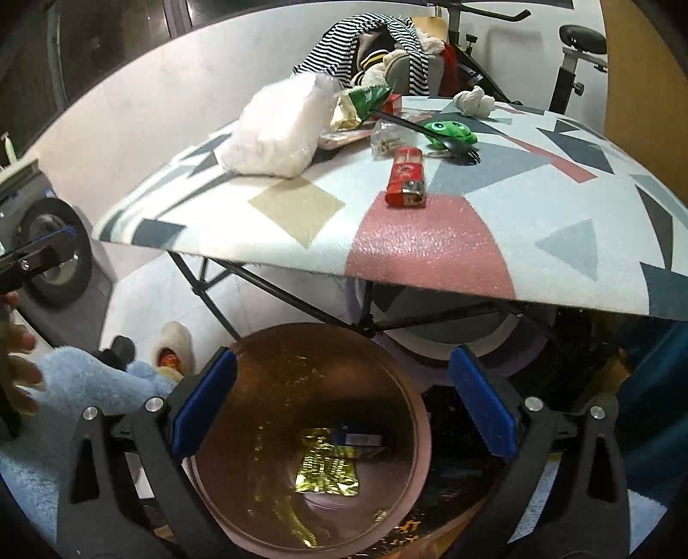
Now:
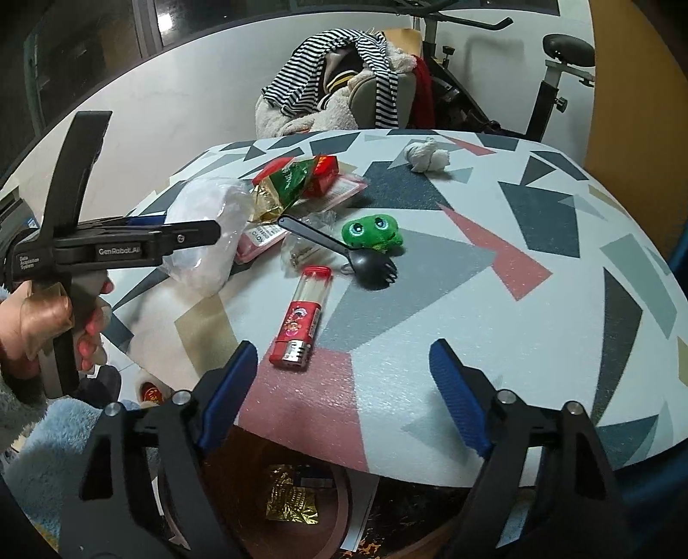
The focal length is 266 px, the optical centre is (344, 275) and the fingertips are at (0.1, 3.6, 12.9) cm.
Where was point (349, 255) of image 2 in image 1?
[438, 139]
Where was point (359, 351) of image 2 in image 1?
[471, 195]
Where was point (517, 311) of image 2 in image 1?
[581, 189]
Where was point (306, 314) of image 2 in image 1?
[414, 168]
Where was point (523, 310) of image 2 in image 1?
[585, 190]
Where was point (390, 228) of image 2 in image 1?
[466, 129]
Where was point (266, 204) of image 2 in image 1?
[344, 114]
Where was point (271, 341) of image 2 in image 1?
[378, 192]
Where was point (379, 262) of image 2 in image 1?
[463, 148]
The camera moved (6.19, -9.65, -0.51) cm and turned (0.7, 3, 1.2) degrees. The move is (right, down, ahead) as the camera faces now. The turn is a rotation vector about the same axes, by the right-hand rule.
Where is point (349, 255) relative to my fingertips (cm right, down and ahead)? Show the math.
Match in image 1: (438, 139)
Lens distortion: too large to triangulate
Estimated depth ~ 19.9 cm
Right of the camera = (x - centre x) * depth / focal length = (349 - 344) * 19.9 / 266 = 0.4 cm
Down from the camera = (y - centre y) * depth / focal length = (255 - 275) * 19.9 / 266 = -1.5 cm
From the fingertips = (right, down, depth) - fingertips = (0.4, -1.5, 19.9) - (0.1, 3.6, 12.9) = (0.3, -5.1, 7.0) cm
If I closed now, would that point be between the fingertips? no
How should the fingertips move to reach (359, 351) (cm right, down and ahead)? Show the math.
Match in image 1: (471, 195)
Lens distortion: too large to triangulate
Estimated depth ~ 15.9 cm
Right of the camera ~ 1.0 cm
Down from the camera ~ 4.7 cm
From the fingertips = (right, down, depth) - fingertips = (1.0, 4.7, 15.9) - (0.1, 3.6, 12.9) = (0.9, 1.1, 3.0) cm
If I closed now, would that point be between the fingertips? no
